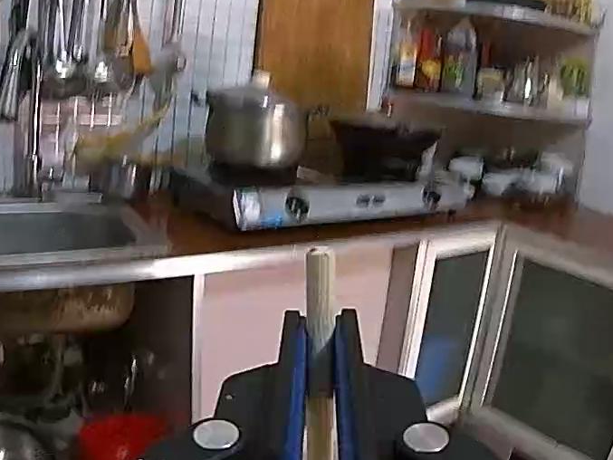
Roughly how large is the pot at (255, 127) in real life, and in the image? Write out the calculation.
True span ~ 22.7 cm
Edge pixels: (208, 114), (307, 126)
Span in the image = sqrt((307 - 208)**2 + (126 - 114)**2) = 100 px
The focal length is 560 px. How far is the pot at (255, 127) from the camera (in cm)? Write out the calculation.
Distance from the camera = focal length * true span / span in the image = 560 * 22.7 / 100 = 127.1 cm
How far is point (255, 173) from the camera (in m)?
1.257
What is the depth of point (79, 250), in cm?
91.5
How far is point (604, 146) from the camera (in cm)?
181.2
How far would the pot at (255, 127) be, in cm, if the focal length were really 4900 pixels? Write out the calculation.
Distance from the camera = focal length * true span / span in the image = 4900 * 22.7 / 100 = 1112.3 cm
